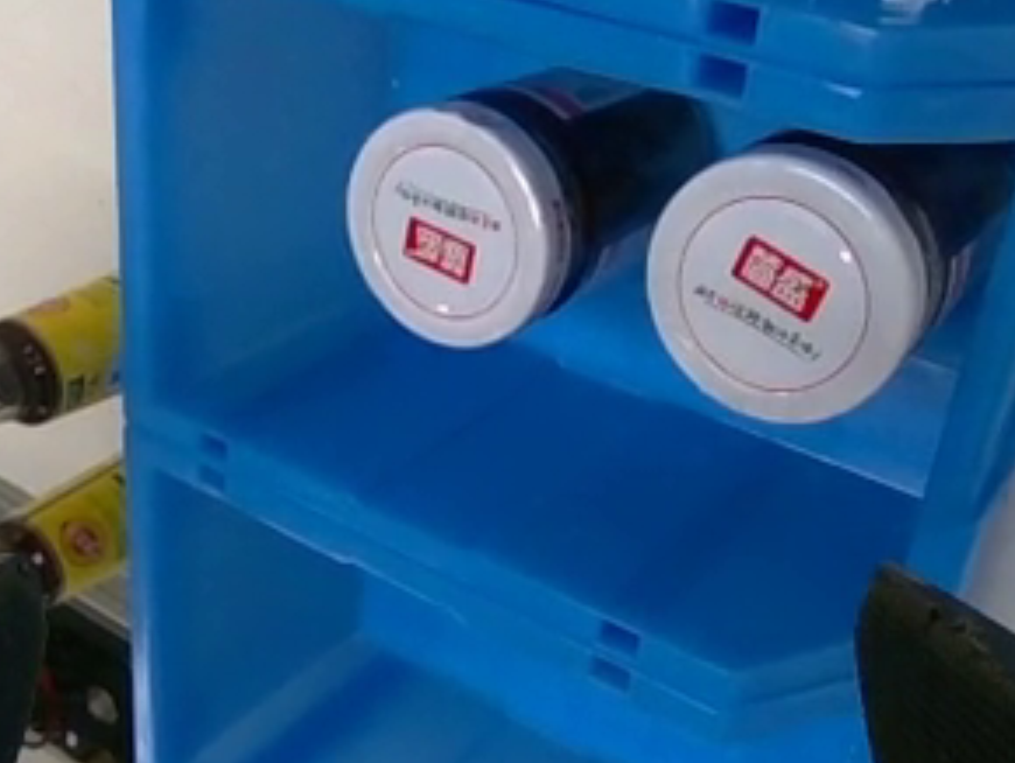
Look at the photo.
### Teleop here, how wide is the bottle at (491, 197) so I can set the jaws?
Approximately 5.6 cm.

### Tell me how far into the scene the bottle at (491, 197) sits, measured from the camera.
Approximately 32.8 cm.

